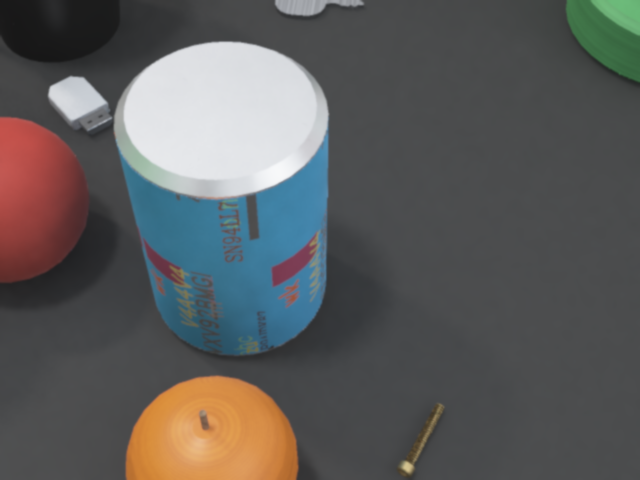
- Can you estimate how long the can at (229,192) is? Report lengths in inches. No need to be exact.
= 5
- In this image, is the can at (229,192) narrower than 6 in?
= Yes
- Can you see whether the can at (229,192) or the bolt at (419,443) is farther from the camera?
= bolt
